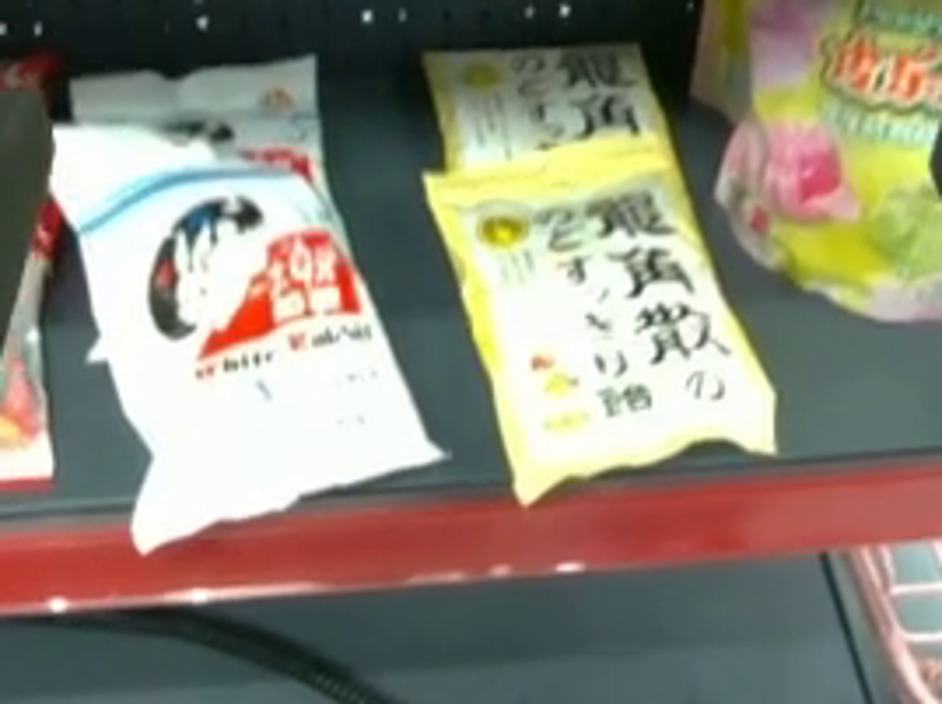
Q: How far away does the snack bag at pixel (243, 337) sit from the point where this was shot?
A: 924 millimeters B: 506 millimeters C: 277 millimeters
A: B
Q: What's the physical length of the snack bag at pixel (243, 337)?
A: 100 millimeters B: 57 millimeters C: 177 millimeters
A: C
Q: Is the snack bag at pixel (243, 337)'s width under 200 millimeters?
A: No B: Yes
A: B
